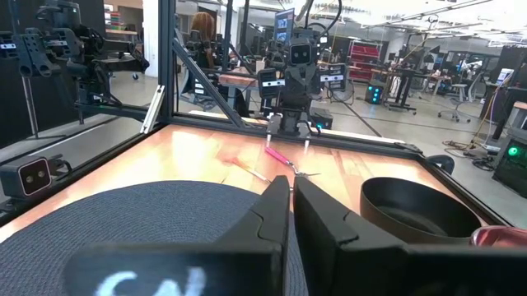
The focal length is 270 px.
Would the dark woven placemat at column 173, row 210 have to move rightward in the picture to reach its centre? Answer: yes
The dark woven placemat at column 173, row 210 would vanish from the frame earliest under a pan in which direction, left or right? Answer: right
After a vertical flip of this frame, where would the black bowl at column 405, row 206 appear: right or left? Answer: right
